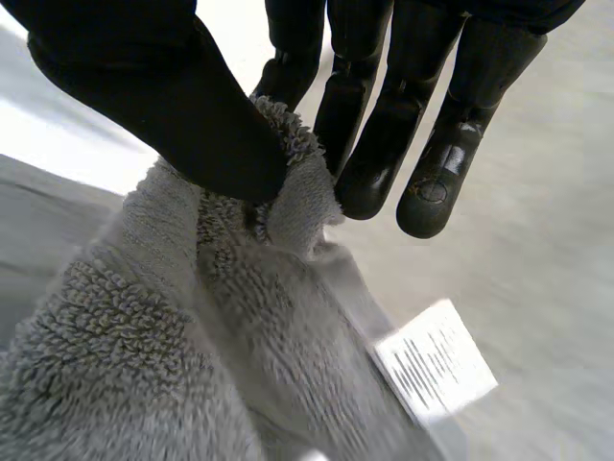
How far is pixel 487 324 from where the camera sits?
548 mm

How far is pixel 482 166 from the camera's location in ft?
1.998

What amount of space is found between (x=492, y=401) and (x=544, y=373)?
79 millimetres

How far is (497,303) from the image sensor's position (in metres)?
0.549

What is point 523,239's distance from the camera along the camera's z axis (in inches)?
21.77

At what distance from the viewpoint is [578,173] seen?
1.768 feet

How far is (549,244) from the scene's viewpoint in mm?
535

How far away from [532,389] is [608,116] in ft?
1.312

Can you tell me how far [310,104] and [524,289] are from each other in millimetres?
558

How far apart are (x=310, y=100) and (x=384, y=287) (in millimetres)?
450

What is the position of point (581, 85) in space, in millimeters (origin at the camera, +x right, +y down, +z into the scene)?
(420, -214, 565)

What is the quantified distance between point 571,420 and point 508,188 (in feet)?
1.059

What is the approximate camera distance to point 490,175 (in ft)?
1.964

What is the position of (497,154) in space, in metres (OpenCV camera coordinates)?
(0.310, -0.117, 0.602)

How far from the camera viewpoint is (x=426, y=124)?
67.4cm

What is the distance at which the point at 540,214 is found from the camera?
1.805 feet

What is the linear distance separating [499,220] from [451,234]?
7.3 centimetres

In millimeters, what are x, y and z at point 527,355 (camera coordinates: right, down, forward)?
(307, 176, 515)
